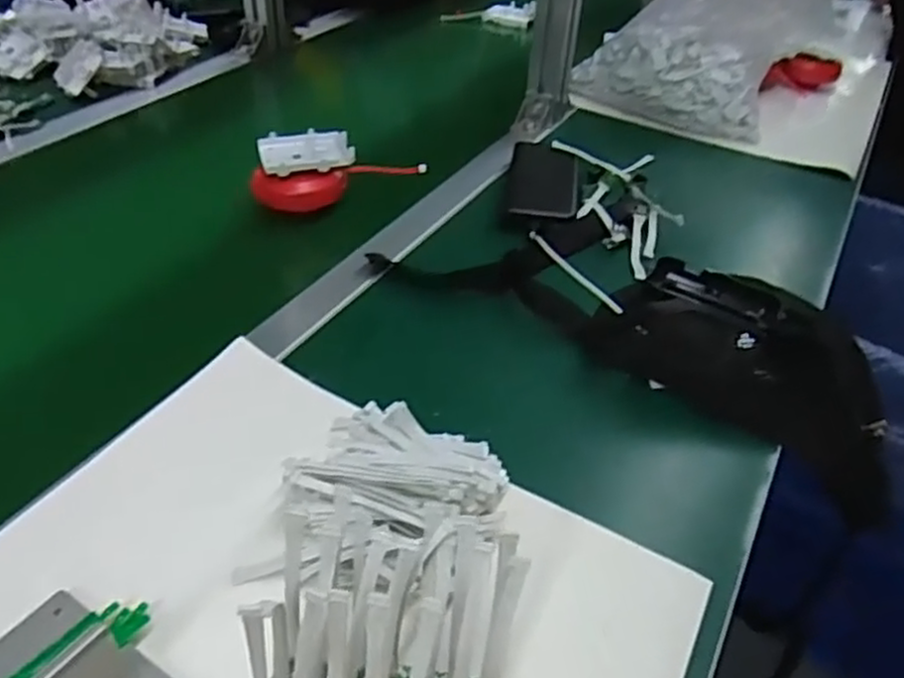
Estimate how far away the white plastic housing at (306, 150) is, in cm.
73.8
